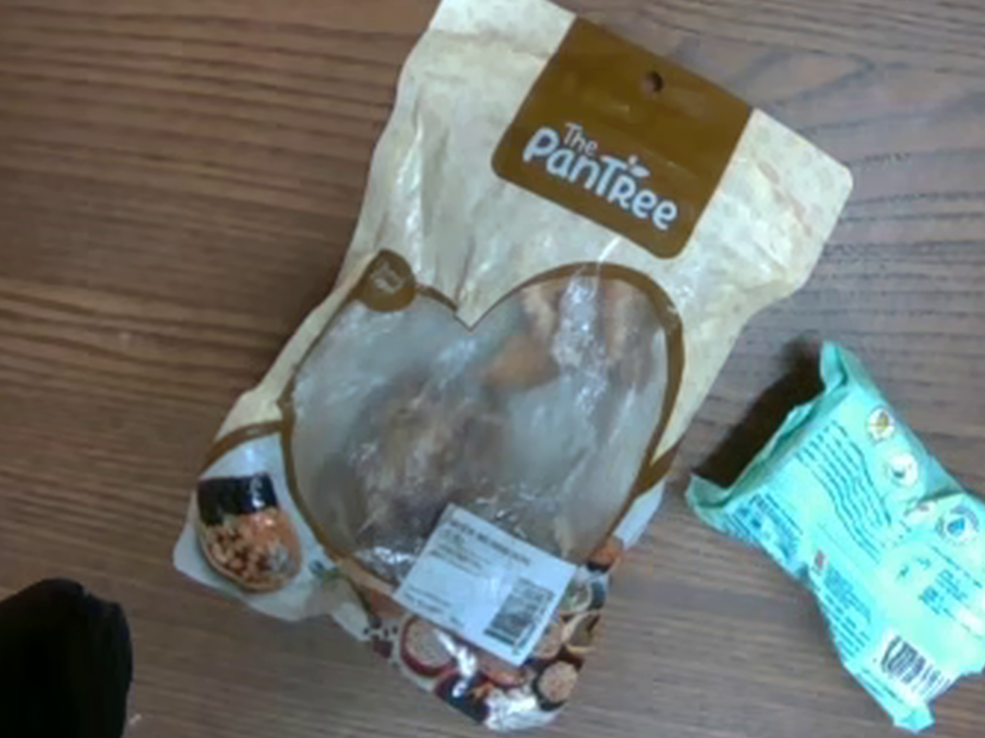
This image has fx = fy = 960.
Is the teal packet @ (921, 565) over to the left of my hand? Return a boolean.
False
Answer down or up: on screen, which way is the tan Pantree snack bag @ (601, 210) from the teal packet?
Up
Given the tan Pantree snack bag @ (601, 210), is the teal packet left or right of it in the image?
Right
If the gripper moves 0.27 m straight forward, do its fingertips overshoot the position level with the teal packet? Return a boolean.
True
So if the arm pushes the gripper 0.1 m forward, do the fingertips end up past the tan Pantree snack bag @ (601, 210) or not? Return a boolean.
False
